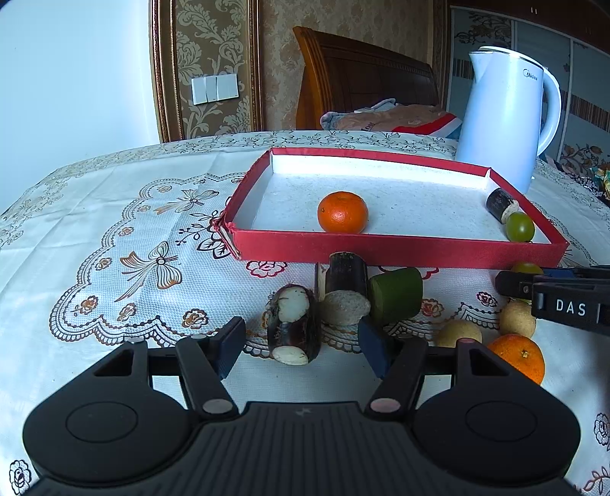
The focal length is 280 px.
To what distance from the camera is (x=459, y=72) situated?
2.569 m

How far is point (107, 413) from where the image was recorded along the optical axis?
0.156ft

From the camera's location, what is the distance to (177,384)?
12.9cm

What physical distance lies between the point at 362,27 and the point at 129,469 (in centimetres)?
183.3

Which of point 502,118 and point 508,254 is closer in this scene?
point 508,254

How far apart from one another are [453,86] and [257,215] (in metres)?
3.704

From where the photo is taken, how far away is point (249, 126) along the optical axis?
0.966 metres

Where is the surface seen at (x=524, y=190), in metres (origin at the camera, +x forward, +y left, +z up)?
(0.364, -0.372, 0.107)

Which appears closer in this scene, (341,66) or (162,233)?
(162,233)

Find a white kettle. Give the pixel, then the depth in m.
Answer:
[507,118], 0.313 m

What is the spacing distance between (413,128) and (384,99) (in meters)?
0.489

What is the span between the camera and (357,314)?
0.161 meters

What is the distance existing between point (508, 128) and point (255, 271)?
1.375 feet

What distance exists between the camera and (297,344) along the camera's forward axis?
0.125 metres

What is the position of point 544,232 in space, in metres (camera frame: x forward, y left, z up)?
(0.225, -0.262, 0.022)

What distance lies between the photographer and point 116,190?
0.346m

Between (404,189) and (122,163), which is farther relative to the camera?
(122,163)

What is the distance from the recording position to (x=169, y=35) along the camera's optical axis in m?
0.578
